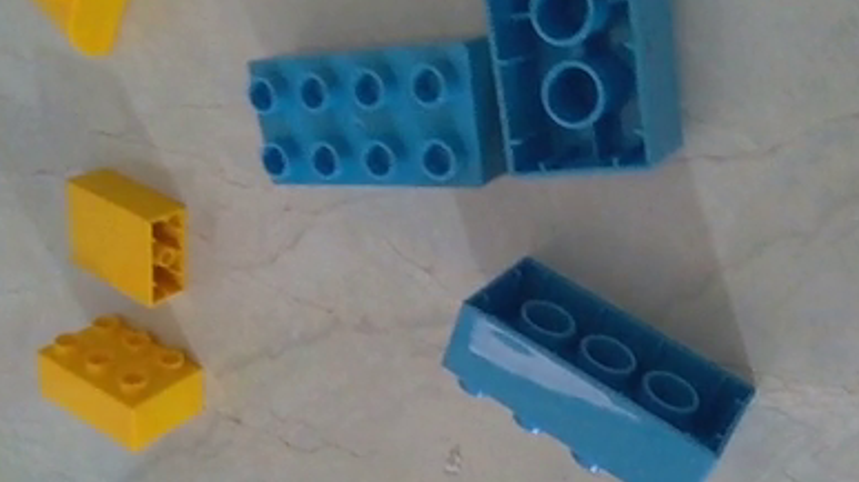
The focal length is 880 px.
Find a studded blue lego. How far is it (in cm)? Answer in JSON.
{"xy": [402, 114], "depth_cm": 19.7}
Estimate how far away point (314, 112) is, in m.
0.204
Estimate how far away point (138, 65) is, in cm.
26.3
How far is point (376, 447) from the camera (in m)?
0.274
